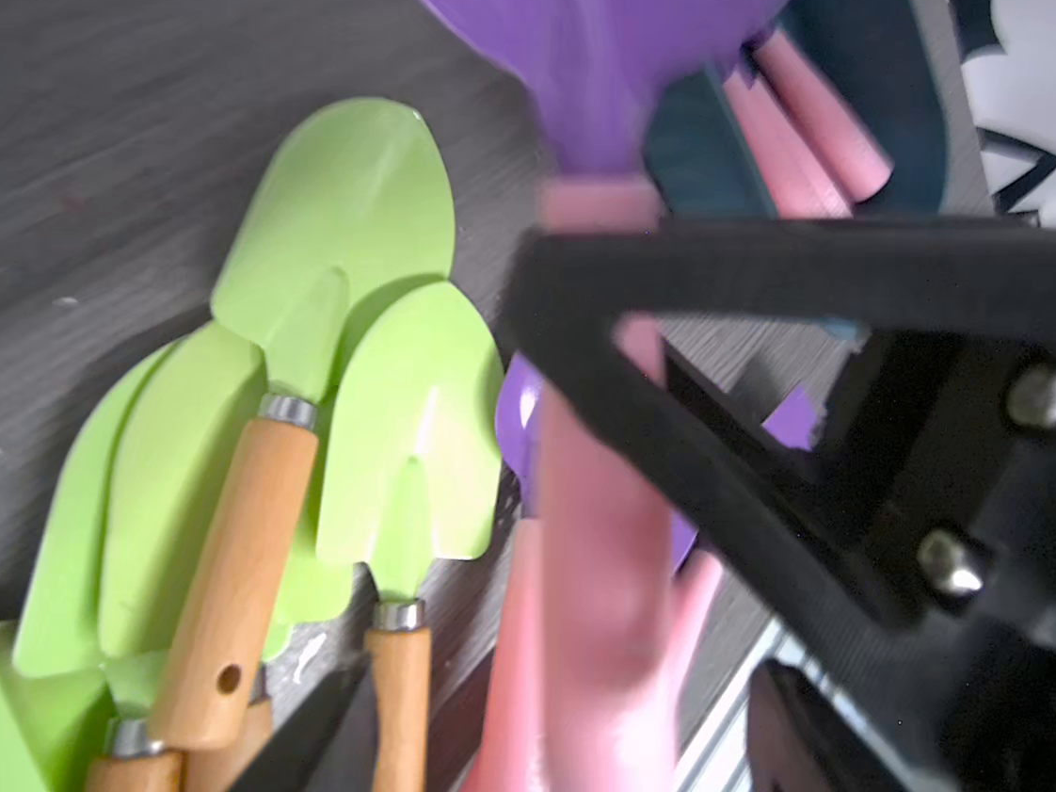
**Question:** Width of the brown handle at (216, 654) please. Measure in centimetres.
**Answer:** 2.1 centimetres, roughly.

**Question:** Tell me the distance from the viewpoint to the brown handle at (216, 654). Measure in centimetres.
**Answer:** That's 16.1 centimetres.

